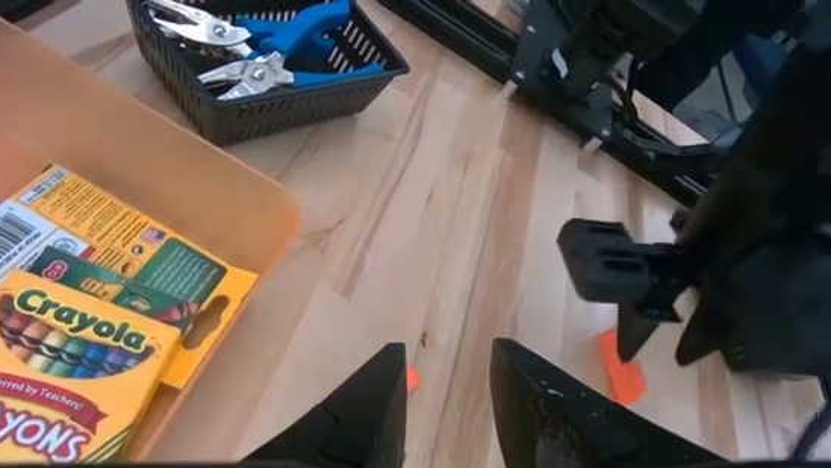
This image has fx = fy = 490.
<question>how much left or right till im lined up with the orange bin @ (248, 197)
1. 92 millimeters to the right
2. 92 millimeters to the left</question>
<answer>2</answer>
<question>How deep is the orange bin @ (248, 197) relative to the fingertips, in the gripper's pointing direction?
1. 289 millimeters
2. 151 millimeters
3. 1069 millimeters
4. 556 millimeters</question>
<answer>2</answer>
